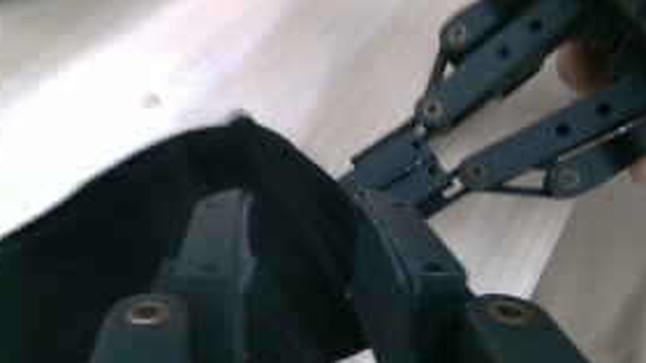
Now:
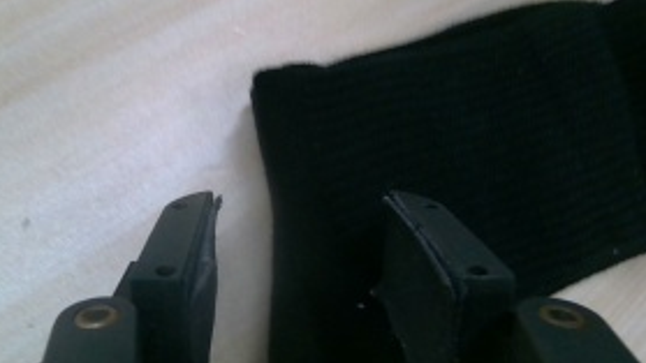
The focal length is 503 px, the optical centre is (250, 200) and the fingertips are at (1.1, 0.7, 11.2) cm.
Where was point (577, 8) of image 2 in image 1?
[209, 132]
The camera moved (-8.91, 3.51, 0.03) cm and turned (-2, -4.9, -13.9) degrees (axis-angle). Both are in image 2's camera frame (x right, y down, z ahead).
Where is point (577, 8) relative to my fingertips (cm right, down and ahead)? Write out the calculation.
Same point in image 1: (209, 132)
Lens distortion: small
With the camera's turn undone = (209, 132) rotated by (2, 4.9, 13.9) degrees = (271, 112)
Disparity in x = 271 - 577 = -306 px
Pixels from centre = 271 - 250 = 21 px
Depth = (focal length * move right - pixels from centre * move ahead) / disparity = (503 * (-8.91) - 21 * 0.03) / (-306) = (-4481.73 - 0.63) / (-306) = -4482.36 / (-306) = 14.6 cm
Right of the camera: about 9.6 cm
Down from the camera: about -5.7 cm
Offset = (right, down, depth) - fingertips = (9.6, -5.7, 14.6) - (1.1, 0.7, 11.2) = (8.5, -6.4, 3.4) cm
Between the fingers? no
